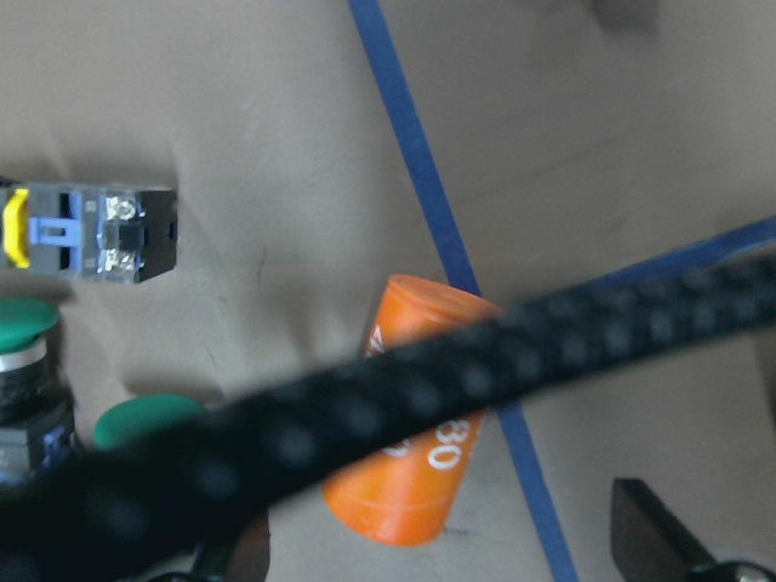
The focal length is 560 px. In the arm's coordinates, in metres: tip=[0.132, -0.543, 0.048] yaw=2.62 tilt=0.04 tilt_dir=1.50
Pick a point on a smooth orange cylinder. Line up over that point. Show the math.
Smooth orange cylinder: pixel (394, 496)
Going straight down, the gripper lands at: (428, 455)
Gap right in the picture ≈ -0.011 m
Gap up in the picture ≈ -0.015 m
Picture right, in the arm's axes = (cos(yaw), sin(yaw)) = (cos(2.62), sin(2.62)) = (-0.867, 0.498)
Picture up, in the arm's axes = (-sin(yaw), cos(yaw)) = (-0.498, -0.867)
Move = gap right · picture right + gap up · picture up = -0.011 · (-0.867, 0.498) + (-0.015) · (-0.498, -0.867) = (0.017, 0.008) m
Target = tip + move = (0.132, -0.543) + (0.017, 0.008) = (0.149, -0.535) m
Distance to move = √(0.017² + 0.008²) = 0.019 m
Lined up before moving (within 0.02 m)? 0.019 < 0.02, so yes
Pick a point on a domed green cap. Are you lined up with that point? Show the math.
Domed green cap: pixel (26, 318)
Going straight down, the gripper lands at: (428, 455)
Gap right in the picture ≈ -0.138 m
Gap up in the picture ≈ 0.045 m
Picture right, in the arm's axes = (cos(yaw), sin(yaw)) = (cos(2.62), sin(2.62)) = (-0.867, 0.498)
Picture up, in the arm's axes = (-sin(yaw), cos(yaw)) = (-0.498, -0.867)
Move = gap right · picture right + gap up · picture up = -0.138 · (-0.867, 0.498) + 0.045 · (-0.498, -0.867) = (0.097, -0.108) m
Target = tip + move = (0.132, -0.543) + (0.097, -0.108) = (0.229, -0.651) m
Distance to move = √(0.097² + (-0.108)²) = 0.145 m
Lined up (within 0.02 m)? 0.145 ≥ 0.02, so no
